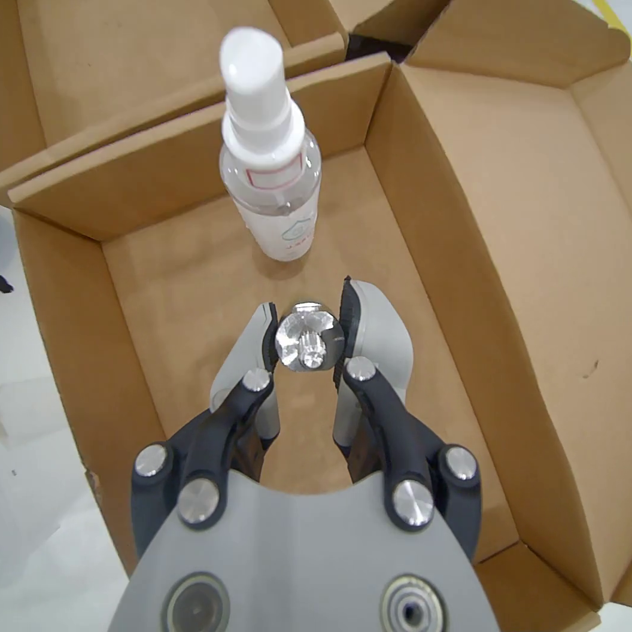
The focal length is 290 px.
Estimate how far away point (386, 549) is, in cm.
5.1
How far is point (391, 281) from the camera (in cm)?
20.5
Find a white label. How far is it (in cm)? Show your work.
Position in the image: (276, 178)
Endpoints: (249, 182), (303, 166)
Span in pixels = √((303 - 249)² + (182 - 166)²) = 56 px
Physical span ≈ 1.9 cm
Distance from the camera = focal length × physical span / span in pixels = 290 × 1.9 / 56 = 9.8 cm
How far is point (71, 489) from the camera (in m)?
0.196
